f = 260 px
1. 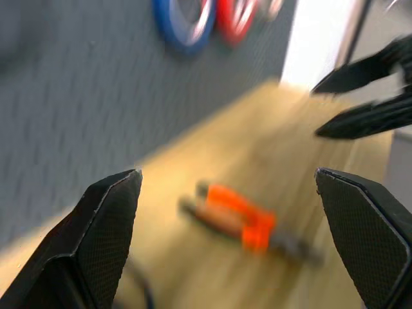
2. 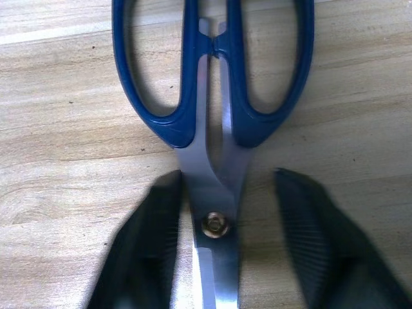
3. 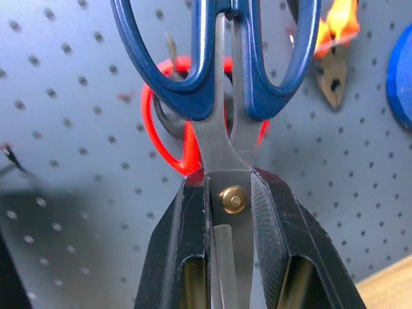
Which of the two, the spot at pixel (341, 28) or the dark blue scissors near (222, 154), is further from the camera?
The spot at pixel (341, 28) is further away.
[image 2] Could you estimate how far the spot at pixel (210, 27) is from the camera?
The camera is 10.8 cm from the spot at pixel (210, 27).
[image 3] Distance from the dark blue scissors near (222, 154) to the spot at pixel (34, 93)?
roughly 18.9 cm
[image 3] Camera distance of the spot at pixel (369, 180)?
The camera is 28.6 cm from the spot at pixel (369, 180).
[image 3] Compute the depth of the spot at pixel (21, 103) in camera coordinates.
It's roughly 20.3 cm from the lens.
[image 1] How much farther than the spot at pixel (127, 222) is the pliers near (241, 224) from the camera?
Depth difference is 20.5 cm.
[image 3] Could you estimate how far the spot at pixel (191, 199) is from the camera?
Estimated at 7.7 cm.
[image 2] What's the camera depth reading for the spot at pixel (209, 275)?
It's 9.6 cm away.
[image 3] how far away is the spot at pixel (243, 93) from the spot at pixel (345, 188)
About 24.2 cm.
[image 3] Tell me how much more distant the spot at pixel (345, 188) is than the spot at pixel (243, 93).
18.8 cm more distance.
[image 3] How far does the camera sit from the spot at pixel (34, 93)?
Close to 20.3 cm.
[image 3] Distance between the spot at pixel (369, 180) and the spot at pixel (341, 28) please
Roughly 17.1 cm in a straight line.
